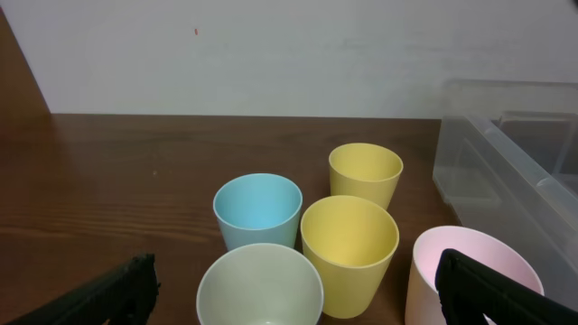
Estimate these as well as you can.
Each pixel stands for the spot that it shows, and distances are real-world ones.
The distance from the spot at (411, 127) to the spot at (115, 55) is 586 mm.
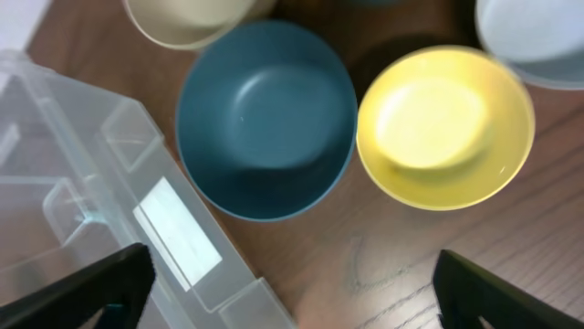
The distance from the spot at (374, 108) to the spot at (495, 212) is 131 mm.
